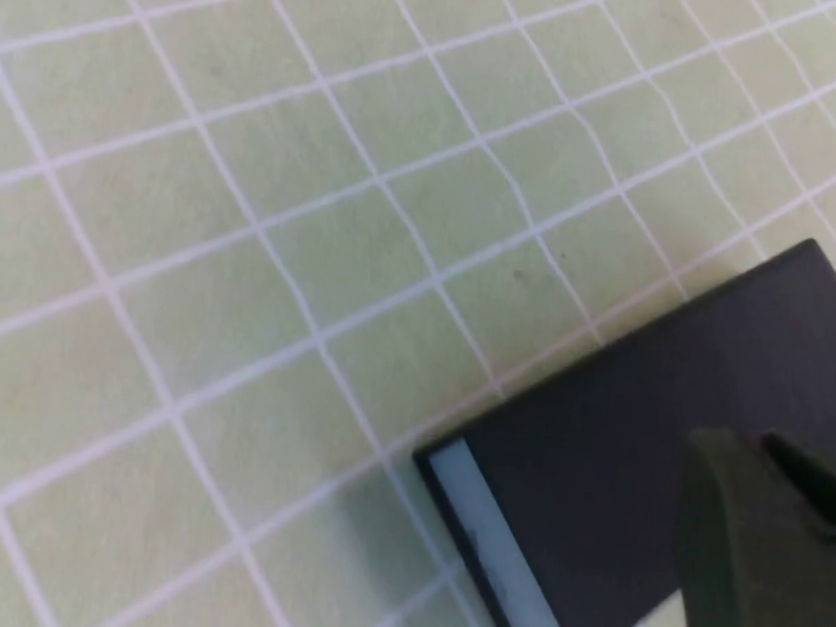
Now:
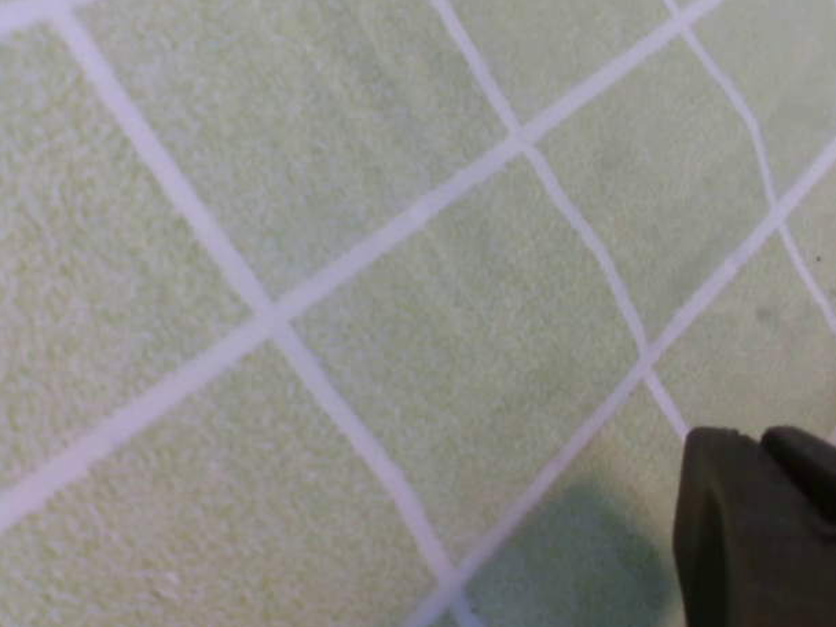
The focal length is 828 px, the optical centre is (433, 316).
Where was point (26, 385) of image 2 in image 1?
[170, 234]
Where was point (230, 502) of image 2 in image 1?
[231, 284]
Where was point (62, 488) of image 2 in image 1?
[176, 266]
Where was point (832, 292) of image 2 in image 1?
[571, 273]
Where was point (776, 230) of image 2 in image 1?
[532, 237]
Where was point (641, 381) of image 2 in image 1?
[433, 287]
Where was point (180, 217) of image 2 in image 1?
[227, 192]
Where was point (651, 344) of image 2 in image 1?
[439, 271]
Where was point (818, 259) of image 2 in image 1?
[563, 255]
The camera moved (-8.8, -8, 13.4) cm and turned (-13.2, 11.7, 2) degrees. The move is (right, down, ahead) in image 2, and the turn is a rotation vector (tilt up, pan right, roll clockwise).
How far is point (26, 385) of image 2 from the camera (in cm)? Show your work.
Match in image 1: (170, 234)
Lens distortion: small
Without the rotation = (170, 234) rotated by (13.2, -11.7, -2) degrees = (-60, 29)
Parallax in y = 29 - 385 = -356 px
Pixels from centre = 29 - 316 = -287 px
Depth = (focal length · move down - pixels from centre · move ahead) / parallax = (828 · (-8) - (-287) · 13.4) / (-356) = (-6624 - (-3845.8)) / (-356) = -2778.2 / (-356) = 7.8 cm
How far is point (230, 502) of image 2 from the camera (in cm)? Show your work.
Match in image 1: (231, 284)
Lens distortion: small
Without the rotation = (231, 284) rotated by (13.2, -11.7, -2) degrees = (23, 88)
Parallax in y = 88 - 502 = -414 px
Pixels from centre = 88 - 316 = -228 px
Depth = (focal length · move down - pixels from centre · move ahead) / parallax = (828 · (-8) - (-228) · 13.4) / (-414) = (-6624 - (-3055.2)) / (-414) = -3568.8 / (-414) = 8.6 cm
